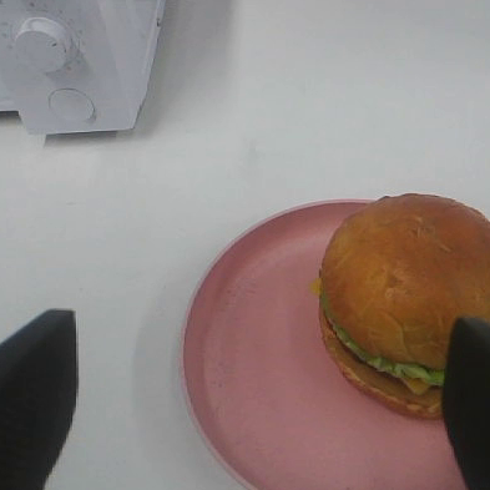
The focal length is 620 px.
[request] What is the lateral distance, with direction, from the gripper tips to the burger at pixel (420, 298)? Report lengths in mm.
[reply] Just about 79 millimeters to the right.
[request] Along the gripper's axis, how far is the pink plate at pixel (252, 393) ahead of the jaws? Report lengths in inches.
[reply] Roughly 7.9 inches ahead of the tips.
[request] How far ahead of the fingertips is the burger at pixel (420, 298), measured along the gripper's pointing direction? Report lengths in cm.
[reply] Around 16.4 centimeters to go.
